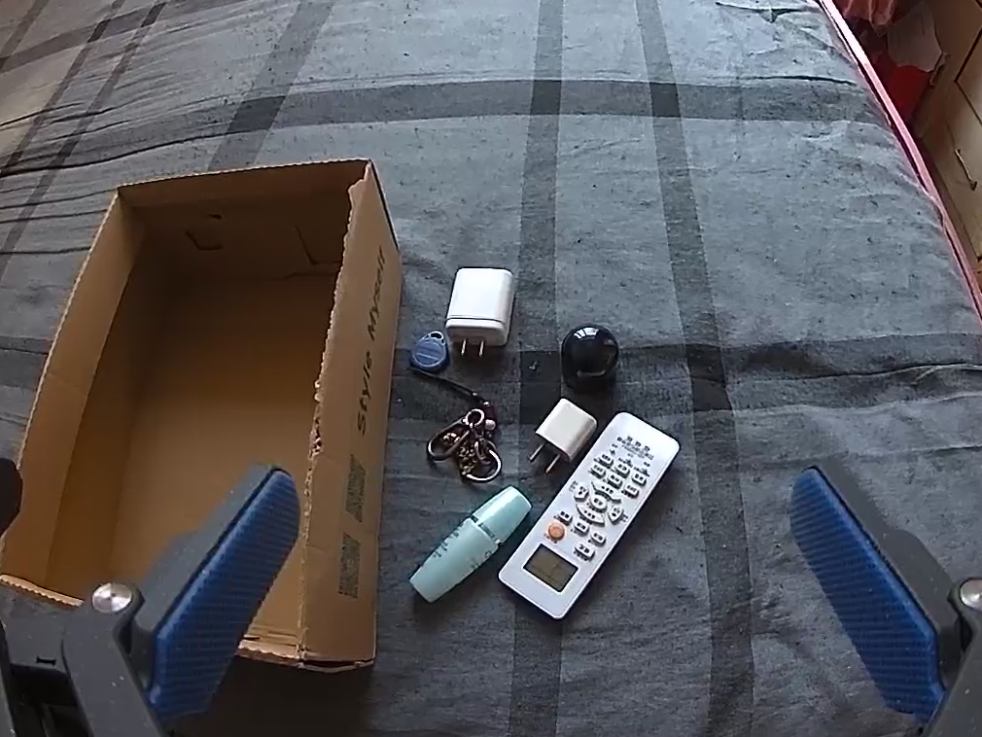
To place the blue key fob at (430, 352) at the white remote at (590, 525), the robot would have to move it horizontally to the right in the image.
direction to move the empty open cardboard box at (362, 428) to reach the white remote at (590, 525), left or right: right
the on-screen vertical direction for getting the empty open cardboard box at (362, 428) to the larger white charger at (478, 301) is up
